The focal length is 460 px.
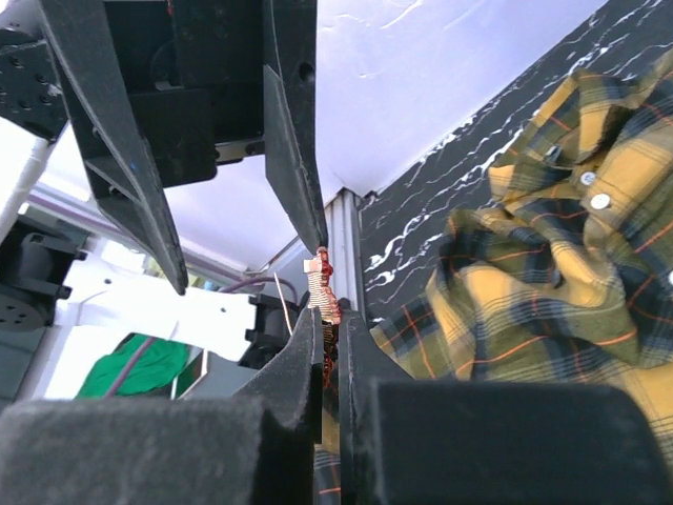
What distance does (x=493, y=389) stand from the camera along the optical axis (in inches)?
1.35

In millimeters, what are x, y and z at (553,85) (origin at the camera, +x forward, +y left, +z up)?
(515, -247, 190)

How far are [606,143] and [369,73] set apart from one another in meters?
0.35

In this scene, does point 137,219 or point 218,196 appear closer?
point 137,219

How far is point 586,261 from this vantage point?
0.33 meters

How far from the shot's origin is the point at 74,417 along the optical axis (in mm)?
33

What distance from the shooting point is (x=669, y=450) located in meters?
0.29

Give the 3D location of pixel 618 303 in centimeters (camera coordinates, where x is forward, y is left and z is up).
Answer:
(29.3, -18.4, -3.3)

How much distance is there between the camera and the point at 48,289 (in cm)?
41.9

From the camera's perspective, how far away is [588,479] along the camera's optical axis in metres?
0.03

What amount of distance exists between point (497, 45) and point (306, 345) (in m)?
0.60

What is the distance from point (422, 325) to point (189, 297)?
257 millimetres

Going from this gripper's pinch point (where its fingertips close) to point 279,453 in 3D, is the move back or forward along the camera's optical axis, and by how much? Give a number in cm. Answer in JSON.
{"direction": "back", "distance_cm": 10.3}

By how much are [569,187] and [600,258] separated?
4.09 inches

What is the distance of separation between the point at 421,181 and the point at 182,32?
1.598 ft

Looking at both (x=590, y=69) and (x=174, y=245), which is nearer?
(x=174, y=245)

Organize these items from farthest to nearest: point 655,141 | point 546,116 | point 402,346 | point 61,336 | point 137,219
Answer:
point 61,336 → point 402,346 → point 546,116 → point 655,141 → point 137,219

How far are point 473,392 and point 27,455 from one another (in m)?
0.03

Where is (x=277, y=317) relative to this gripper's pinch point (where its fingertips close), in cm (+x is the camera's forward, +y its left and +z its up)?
(38.4, 6.3, -5.6)

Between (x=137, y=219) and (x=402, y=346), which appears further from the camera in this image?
(x=402, y=346)

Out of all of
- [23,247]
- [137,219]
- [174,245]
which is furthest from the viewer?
[23,247]

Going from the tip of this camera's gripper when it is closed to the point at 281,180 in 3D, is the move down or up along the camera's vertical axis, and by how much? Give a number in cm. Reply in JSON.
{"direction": "up", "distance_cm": 5.3}

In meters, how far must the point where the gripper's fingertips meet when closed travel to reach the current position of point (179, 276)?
0.06

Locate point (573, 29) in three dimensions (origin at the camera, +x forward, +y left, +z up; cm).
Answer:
(53.1, -27.9, 26.2)

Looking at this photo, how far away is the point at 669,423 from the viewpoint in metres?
0.29

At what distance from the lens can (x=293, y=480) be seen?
5.5 cm

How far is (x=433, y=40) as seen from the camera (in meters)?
0.59
